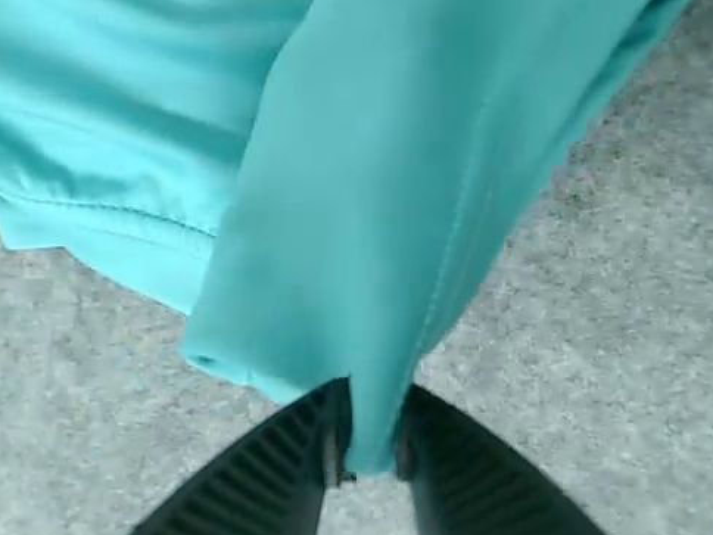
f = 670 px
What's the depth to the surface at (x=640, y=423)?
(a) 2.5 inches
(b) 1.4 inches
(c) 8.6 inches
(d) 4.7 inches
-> (c)
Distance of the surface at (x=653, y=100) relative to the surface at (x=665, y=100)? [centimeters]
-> 0.3 centimeters
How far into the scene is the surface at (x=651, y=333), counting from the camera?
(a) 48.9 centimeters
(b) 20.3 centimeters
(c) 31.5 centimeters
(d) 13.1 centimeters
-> (b)
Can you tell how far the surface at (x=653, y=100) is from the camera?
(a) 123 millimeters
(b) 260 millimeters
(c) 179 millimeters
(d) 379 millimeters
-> (c)
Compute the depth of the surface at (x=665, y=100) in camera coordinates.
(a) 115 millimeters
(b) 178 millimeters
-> (b)
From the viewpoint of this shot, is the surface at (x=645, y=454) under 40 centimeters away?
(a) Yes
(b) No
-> (a)
